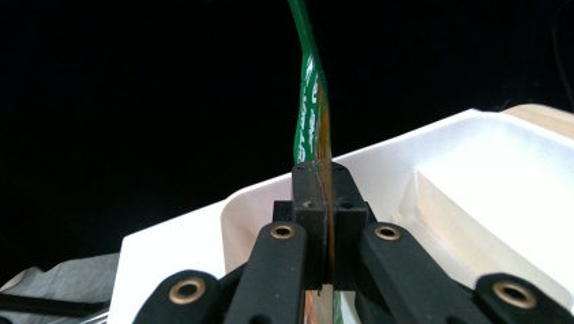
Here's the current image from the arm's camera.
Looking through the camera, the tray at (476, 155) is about 10.0 inches away.
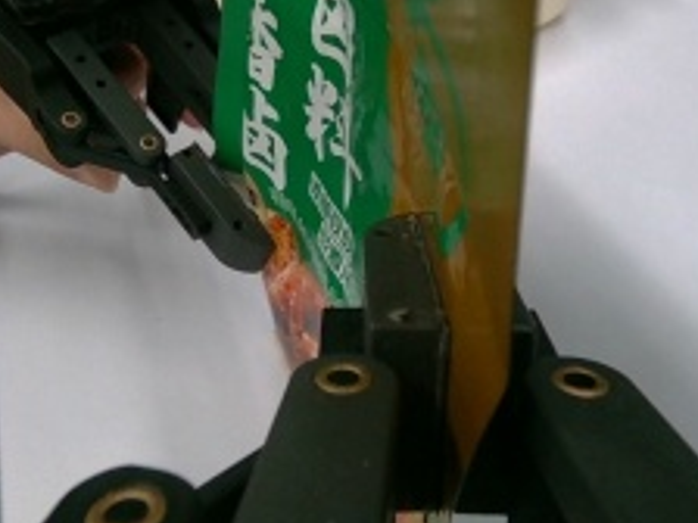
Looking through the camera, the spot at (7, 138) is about 10.0 inches away.
